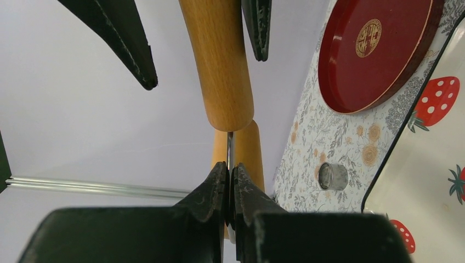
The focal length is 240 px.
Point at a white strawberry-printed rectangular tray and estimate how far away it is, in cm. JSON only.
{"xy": [415, 194], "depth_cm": 32.3}
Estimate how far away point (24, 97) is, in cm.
69.2
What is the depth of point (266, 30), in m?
0.10
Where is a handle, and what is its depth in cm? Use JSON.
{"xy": [212, 16], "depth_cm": 9.8}
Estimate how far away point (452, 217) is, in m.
0.28
